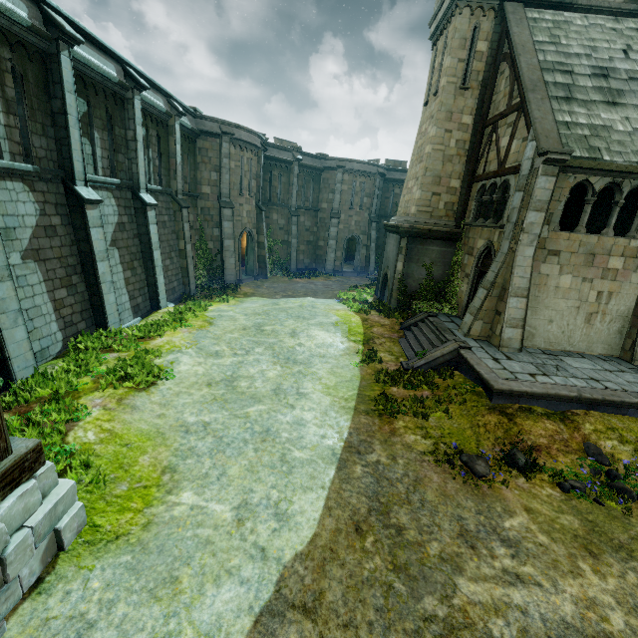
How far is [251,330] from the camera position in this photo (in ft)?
44.5

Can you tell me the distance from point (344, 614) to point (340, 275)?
28.5 m

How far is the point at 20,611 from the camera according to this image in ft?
13.6

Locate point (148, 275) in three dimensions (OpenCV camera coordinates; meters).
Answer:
(-7.94, -2.01, 14.82)

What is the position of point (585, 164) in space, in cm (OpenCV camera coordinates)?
(886, -512, 1060)

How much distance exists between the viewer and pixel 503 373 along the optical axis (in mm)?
9891

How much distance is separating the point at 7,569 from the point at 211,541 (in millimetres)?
2536

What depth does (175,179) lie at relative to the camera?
1691 centimetres

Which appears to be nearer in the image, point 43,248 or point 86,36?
point 43,248

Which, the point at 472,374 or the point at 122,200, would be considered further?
the point at 122,200

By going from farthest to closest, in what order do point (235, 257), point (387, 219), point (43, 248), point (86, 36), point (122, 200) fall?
1. point (387, 219)
2. point (235, 257)
3. point (122, 200)
4. point (86, 36)
5. point (43, 248)

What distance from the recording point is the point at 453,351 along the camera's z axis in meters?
11.8

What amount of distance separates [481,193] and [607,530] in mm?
13514

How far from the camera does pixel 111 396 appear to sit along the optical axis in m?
8.26

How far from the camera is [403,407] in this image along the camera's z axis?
9672 millimetres

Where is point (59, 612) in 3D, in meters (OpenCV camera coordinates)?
(-3.42, 3.86, 4.20)

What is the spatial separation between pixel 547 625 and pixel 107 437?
336 inches

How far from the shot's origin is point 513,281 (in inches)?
452

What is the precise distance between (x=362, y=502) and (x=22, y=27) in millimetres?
14212

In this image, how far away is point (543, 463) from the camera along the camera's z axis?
733 cm

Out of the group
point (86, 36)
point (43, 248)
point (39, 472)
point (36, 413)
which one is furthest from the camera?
point (86, 36)

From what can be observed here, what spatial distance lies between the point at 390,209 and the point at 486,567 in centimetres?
3515

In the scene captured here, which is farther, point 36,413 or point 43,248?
point 43,248
